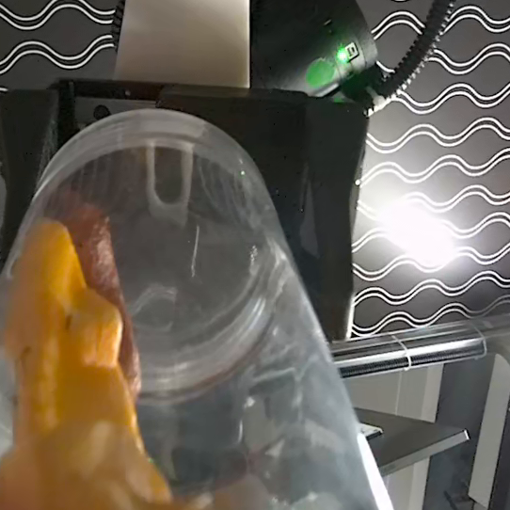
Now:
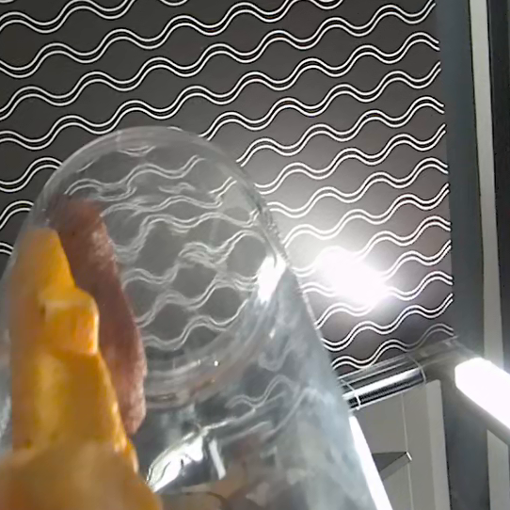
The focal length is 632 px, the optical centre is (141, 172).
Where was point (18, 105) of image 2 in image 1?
out of view
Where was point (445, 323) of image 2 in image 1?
out of view
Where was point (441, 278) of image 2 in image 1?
out of view
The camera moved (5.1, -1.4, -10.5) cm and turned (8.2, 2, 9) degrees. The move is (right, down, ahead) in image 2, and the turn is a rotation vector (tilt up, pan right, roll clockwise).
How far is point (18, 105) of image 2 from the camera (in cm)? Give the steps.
Match in image 1: out of view, so can't triangulate
Depth ≈ 74.6 cm
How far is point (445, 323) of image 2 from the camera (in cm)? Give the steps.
Match in image 1: out of view, so can't triangulate
Depth ≈ 93.0 cm
